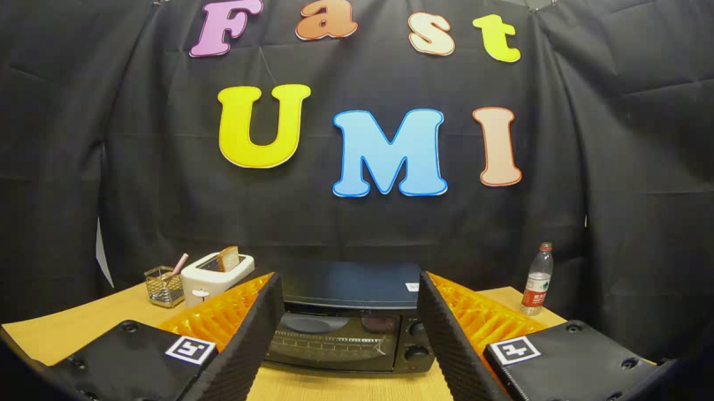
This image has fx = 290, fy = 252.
What distance separates pixel (378,152) from the camera in cm? A rough figure will do. Number only. 86
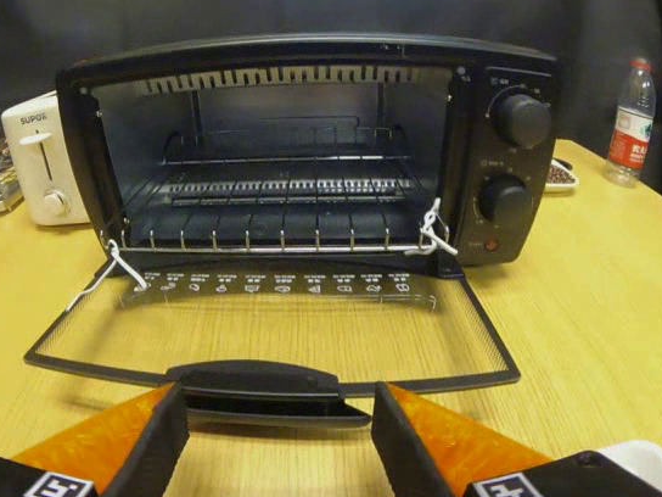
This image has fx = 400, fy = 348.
What distance separates the white pop-up toaster at (44,156) from the camera in cm? A rough figure will do. Number only. 31
